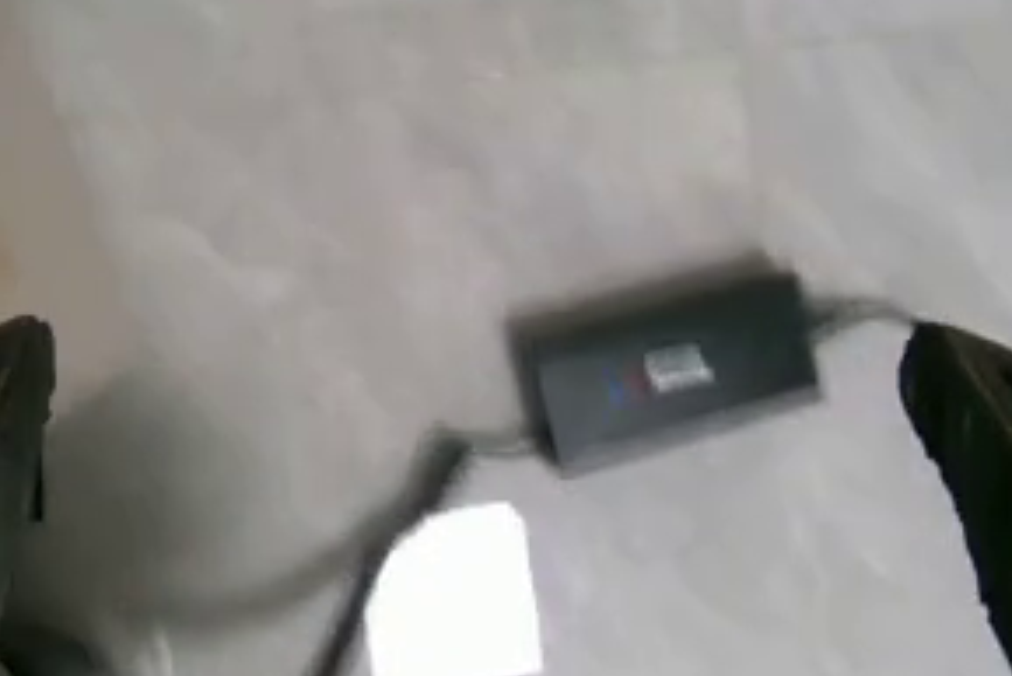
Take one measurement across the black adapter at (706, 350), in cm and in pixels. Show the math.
Actual span ≈ 20.3 cm
Edges: (528, 402), (811, 321)
Span in the image = sqrt((811 - 528)^2 + (402 - 321)^2) = 294 px
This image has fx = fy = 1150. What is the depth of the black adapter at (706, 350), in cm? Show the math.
Distance = focal length * actual span / span in the image = 1150 * 20.3 / 294 = 79.4 cm
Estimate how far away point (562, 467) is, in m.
0.767
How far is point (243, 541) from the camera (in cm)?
80.1
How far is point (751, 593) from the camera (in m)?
0.833
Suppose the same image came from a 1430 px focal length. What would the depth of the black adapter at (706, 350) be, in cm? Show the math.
Distance = focal length * actual span / span in the image = 1430 * 20.3 / 294 = 98.7 cm
